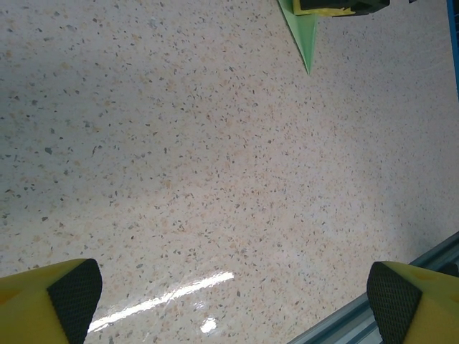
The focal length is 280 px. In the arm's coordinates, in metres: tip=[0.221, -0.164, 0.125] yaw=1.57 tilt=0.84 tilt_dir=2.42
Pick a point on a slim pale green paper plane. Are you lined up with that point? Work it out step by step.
Slim pale green paper plane: at (302, 25)
Spot straight below the gripper: (132, 238)
Offset right in the image ≈ 0.163 m
Offset up in the image ≈ 0.212 m
Image right, in the arm's axes = (cos(yaw), sin(yaw)) = (cos(1.57), sin(1.57)) = (0.001, 1.000)
Image up, in the arm's axes = (-sin(yaw), cos(yaw)) = (-1.000, 0.001)
Move = offset right × image right + offset up × image up = 0.163 × (0.001, 1.000) + 0.212 × (-1.000, 0.001) = (-0.212, 0.163) m
Goal = tip + move = (0.221, -0.164) + (-0.212, 0.163) = (0.009, -0.001) m
Length of the move = √((-0.212)² + 0.163²) = 0.267 m
Lined up (within 0.02 m)? 0.267 ≥ 0.02, so no
